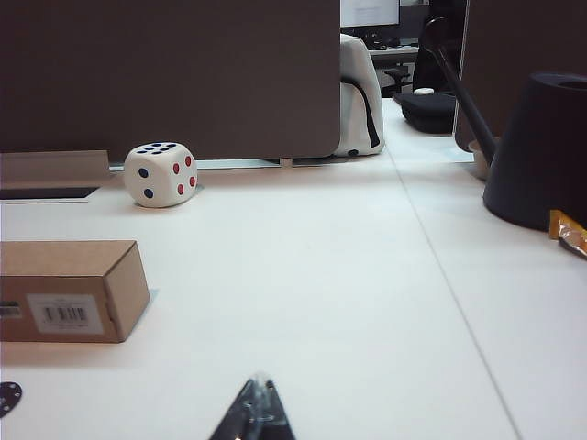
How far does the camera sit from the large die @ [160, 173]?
60.3 centimetres
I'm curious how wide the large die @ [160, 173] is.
10.7 centimetres
